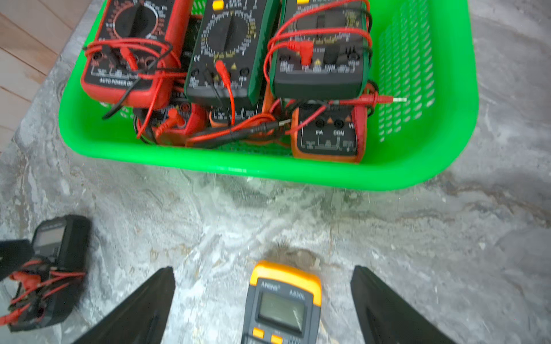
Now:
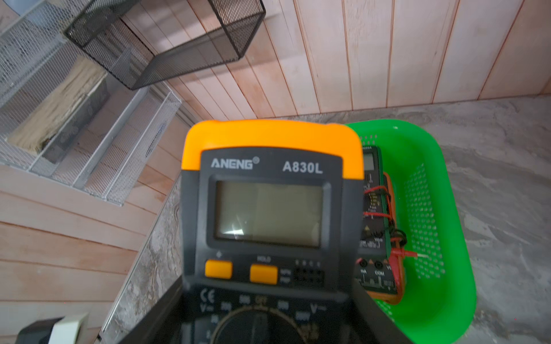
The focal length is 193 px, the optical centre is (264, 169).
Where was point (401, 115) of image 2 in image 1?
out of view
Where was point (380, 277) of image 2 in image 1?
[339, 137]
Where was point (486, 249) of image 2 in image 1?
hidden
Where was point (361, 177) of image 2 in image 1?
moved
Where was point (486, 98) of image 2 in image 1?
out of view
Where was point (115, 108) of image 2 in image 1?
out of view
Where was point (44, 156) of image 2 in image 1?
out of view
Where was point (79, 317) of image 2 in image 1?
out of view
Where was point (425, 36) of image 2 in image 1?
out of view
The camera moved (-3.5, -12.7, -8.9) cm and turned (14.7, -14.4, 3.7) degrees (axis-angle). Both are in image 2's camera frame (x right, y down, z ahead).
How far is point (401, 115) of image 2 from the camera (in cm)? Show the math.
Same point in image 1: out of view, so can't triangulate
Depth by eye ≈ 39.5 cm
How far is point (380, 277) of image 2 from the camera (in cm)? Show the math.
Same point in image 1: (339, 137)
Lens distortion: small, but non-square pixels can throw off triangulation
Depth by eye ≈ 26.4 cm
